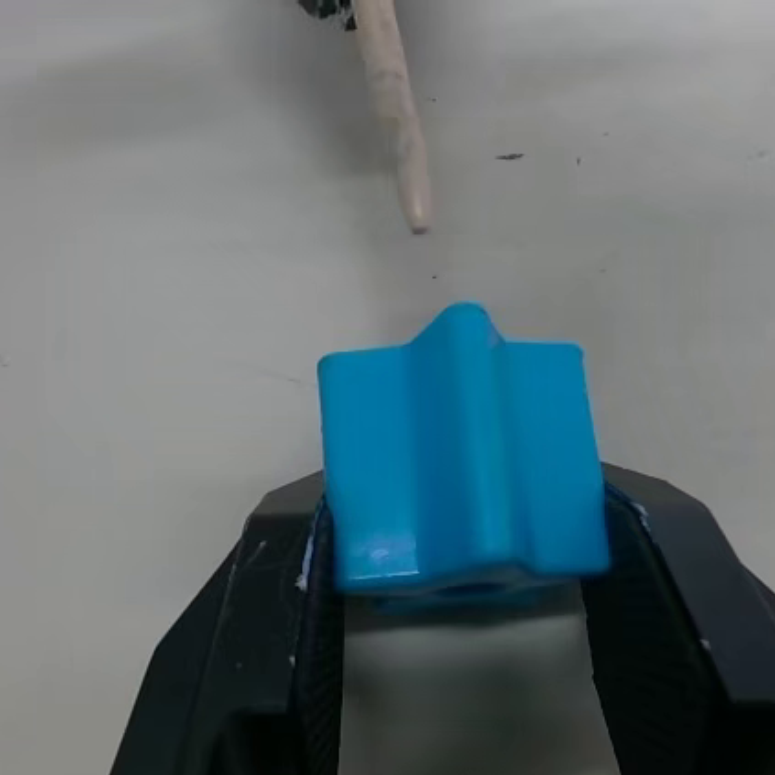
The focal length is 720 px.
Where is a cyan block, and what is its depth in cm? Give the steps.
Location: (462, 473)
Endpoints: (447, 308), (474, 580)
Size in the image = √((474 - 447)² + (580 - 308)²) = 273 px
Physical size ≈ 3.0 cm
Depth = focal length · physical size / size in the image = 720 · 3.0 / 273 = 7.9 cm
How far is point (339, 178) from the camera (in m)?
0.128
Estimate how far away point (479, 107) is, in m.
0.134
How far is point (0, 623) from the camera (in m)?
0.099
